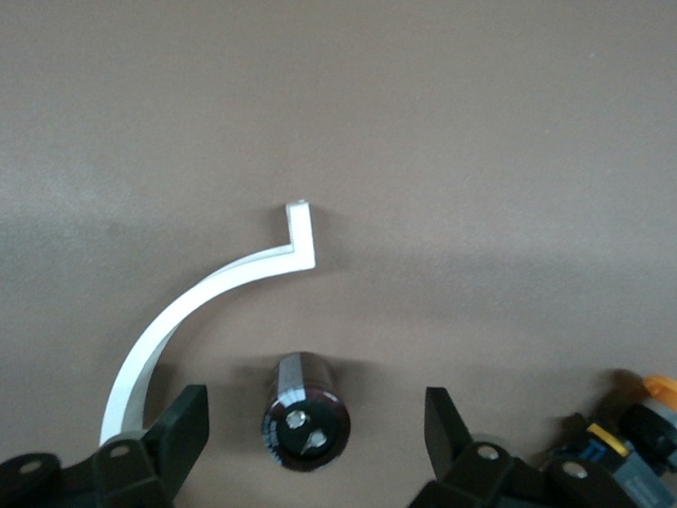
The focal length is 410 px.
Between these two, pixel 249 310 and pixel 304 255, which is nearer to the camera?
pixel 304 255

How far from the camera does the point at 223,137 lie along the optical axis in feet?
0.573

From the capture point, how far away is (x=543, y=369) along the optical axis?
19.6 cm

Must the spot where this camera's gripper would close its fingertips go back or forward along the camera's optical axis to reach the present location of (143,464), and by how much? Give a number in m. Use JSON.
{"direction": "back", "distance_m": 0.063}

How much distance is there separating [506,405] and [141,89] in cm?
21.6

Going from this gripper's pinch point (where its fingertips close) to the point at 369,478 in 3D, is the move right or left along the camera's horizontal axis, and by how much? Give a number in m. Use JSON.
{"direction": "right", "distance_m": 0.023}

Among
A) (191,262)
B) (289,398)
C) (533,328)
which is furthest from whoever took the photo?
(533,328)

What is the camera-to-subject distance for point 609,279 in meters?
0.199

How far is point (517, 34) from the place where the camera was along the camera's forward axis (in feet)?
0.622

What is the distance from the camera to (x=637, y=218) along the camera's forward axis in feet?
0.656

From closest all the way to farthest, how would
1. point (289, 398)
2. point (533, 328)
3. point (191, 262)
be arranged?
point (289, 398) < point (191, 262) < point (533, 328)

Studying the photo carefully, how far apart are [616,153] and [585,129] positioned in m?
0.020

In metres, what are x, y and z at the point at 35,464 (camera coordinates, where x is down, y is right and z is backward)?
(0.050, -0.074, -0.099)

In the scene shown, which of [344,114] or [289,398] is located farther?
[344,114]

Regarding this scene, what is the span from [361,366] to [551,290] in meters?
0.098

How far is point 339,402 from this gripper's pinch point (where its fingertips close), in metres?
0.032

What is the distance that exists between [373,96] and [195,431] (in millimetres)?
152

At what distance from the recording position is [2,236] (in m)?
0.165

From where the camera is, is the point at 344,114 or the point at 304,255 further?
the point at 344,114

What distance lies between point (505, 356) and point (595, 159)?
10.4 centimetres

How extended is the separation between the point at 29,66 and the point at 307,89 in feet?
0.369

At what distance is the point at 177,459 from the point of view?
124mm

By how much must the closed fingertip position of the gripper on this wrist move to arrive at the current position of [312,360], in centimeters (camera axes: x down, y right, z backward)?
(-1.9, -0.2, -0.9)

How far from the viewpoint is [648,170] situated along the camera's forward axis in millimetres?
200

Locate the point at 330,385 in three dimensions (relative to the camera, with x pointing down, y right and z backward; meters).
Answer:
(0.045, -0.004, -0.146)

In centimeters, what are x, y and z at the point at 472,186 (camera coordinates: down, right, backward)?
(-3.3, 6.0, -18.9)

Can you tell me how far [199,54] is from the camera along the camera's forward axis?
173mm
